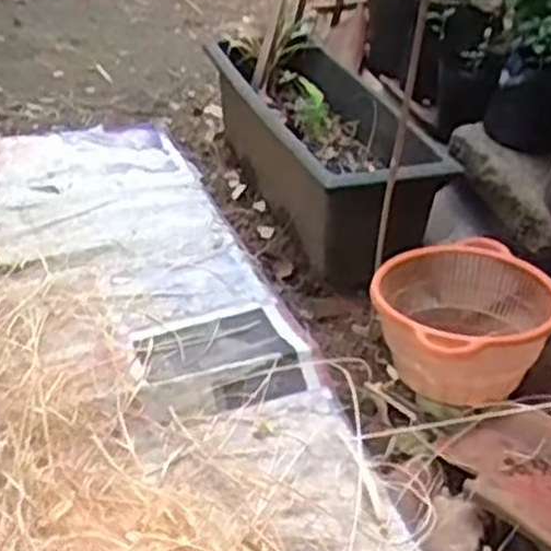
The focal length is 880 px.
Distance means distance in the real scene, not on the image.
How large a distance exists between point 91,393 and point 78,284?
0.836 ft

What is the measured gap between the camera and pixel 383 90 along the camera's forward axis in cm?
166.2

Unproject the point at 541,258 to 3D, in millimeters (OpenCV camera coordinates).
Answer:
(377, -24, 1227)

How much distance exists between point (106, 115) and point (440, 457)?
1.047 meters

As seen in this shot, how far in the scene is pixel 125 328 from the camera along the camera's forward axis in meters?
1.277

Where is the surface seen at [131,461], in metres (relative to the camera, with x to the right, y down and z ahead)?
(-0.171, 0.222, 1.051)

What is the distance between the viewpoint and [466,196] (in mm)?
1332

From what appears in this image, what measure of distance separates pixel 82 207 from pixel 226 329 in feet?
1.365

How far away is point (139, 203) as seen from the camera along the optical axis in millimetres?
1539

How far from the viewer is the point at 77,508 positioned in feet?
3.076

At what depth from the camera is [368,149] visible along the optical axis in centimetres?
147.6

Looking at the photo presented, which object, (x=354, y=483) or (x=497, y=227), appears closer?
(x=354, y=483)

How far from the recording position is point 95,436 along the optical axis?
105.1 centimetres

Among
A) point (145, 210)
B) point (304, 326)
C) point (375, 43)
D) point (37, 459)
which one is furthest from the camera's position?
point (375, 43)

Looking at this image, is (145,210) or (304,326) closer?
(304,326)

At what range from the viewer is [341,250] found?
1.308 metres

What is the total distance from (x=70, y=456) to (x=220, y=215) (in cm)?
59.8

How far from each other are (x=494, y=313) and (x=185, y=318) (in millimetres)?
452

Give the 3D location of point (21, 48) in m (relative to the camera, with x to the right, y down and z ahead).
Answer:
(-0.586, -0.523, 2.036)

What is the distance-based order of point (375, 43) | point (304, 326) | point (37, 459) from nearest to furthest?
point (37, 459) < point (304, 326) < point (375, 43)

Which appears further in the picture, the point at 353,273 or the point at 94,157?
the point at 94,157

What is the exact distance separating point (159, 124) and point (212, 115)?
14.2 cm

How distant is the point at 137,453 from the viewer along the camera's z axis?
1068 millimetres
